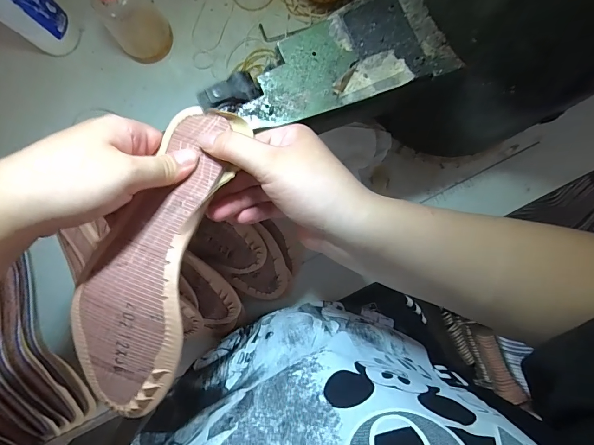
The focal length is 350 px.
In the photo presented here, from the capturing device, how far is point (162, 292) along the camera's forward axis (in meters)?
0.234

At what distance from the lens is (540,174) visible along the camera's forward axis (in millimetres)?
438

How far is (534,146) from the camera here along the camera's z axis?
1.452 feet

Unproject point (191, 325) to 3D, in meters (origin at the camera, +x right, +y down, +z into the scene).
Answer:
(-0.111, 0.110, 0.376)

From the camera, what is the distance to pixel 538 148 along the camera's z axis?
0.441 meters

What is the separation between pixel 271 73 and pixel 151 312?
0.630 feet

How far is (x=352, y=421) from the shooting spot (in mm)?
187

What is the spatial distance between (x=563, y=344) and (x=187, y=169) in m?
0.272

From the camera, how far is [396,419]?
0.587 feet

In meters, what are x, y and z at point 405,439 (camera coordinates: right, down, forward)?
(0.052, 0.103, 0.169)

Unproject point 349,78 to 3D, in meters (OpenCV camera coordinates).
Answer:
(0.039, -0.109, 0.268)

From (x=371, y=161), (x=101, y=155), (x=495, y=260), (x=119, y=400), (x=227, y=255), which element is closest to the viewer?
(x=101, y=155)

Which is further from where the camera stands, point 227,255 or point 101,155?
point 227,255

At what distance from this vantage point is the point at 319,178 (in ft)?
0.736

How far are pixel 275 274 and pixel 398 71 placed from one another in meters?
0.253

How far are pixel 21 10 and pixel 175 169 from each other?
29.8 centimetres

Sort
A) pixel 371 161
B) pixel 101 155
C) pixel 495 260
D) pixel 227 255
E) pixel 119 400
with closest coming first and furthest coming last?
1. pixel 101 155
2. pixel 495 260
3. pixel 119 400
4. pixel 227 255
5. pixel 371 161

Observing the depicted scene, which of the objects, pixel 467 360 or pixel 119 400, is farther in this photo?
pixel 467 360

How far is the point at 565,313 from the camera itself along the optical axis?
0.219 metres

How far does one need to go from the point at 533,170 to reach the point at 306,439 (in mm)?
420

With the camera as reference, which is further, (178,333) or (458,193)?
(458,193)

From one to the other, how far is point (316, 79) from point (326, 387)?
0.710 ft

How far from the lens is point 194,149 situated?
260 mm
